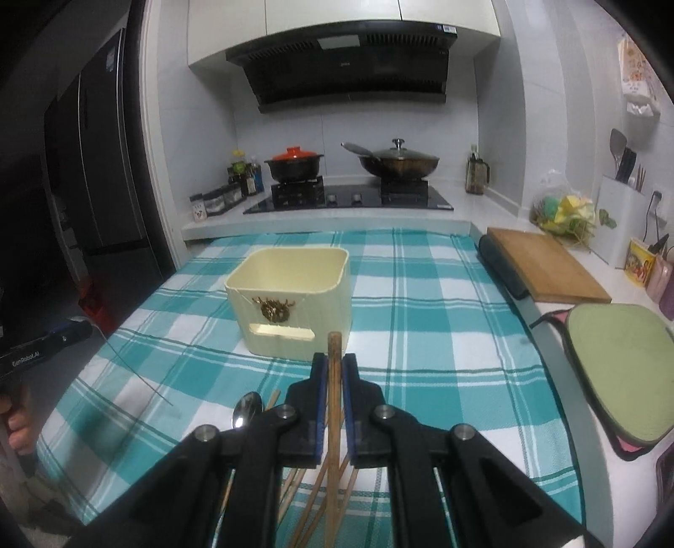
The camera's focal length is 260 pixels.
[request] Please tell me the depth of the cream holder @ [291, 304] as seen from the camera. Measure in cm. Number only.
[reply] 31.0
[request] Determine whether the point at [376, 115] or the point at [130, 233] is closer to the camera.
[reply] point at [130, 233]
[request] Measure the point at [383, 318] to the cream holder @ [291, 304], straight line. Measure in cm. Number only.
[reply] 18.6
[request] How much larger is the depth of the point at [430, 189] than that of the point at [499, 290]? Measure in cm. Number only.
[reply] 55.3
[request] For my depth test, please say which of the point at [481, 256] and the point at [383, 318] is the farther object.
[reply] point at [481, 256]
[request] How far off is the point at [477, 324] from whoever took this picture? Measure in cm. Number only.
[reply] 39.3
[request] Please compute the straight-line distance between the point at [499, 290] and the point at [130, 233]. Measure in cm. Number only.
[reply] 132.4
